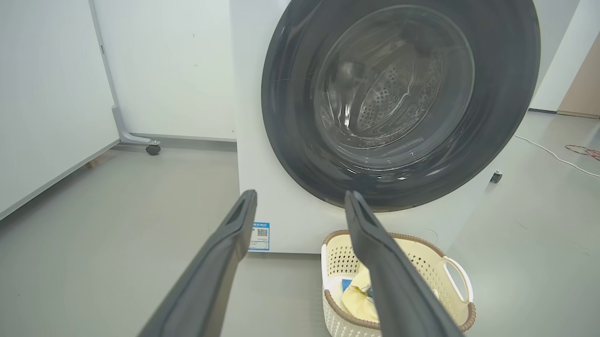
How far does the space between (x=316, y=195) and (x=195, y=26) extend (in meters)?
0.89

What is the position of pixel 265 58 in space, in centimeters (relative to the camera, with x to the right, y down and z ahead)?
(-5.4, -17.5, 38.3)

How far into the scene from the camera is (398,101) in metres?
0.47

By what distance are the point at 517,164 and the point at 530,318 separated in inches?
44.14

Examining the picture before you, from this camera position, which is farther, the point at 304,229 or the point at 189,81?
the point at 189,81

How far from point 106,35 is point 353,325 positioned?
4.295ft

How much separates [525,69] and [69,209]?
1.25 m

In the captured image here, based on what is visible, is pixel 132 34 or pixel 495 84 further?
pixel 132 34

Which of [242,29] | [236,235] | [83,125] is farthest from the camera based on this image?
[83,125]

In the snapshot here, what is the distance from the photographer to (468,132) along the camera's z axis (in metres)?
0.44

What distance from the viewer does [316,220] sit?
57.3 cm

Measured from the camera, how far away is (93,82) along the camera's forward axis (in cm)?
91.5

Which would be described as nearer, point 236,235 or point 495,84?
point 236,235

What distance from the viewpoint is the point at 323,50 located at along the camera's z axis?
38.9cm

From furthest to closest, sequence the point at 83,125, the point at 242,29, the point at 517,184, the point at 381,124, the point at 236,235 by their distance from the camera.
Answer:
1. the point at 517,184
2. the point at 83,125
3. the point at 381,124
4. the point at 242,29
5. the point at 236,235

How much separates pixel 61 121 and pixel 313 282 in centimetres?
100.9

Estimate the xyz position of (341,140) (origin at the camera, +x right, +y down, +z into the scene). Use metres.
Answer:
(0.095, -0.049, 0.499)

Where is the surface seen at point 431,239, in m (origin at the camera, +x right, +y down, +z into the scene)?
(0.362, 0.209, 0.620)

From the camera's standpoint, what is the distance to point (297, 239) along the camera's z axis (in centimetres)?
60.6

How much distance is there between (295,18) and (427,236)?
23.97 inches

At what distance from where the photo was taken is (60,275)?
54.9 centimetres

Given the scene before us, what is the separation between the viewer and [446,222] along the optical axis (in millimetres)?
589

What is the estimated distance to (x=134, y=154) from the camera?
111.8cm
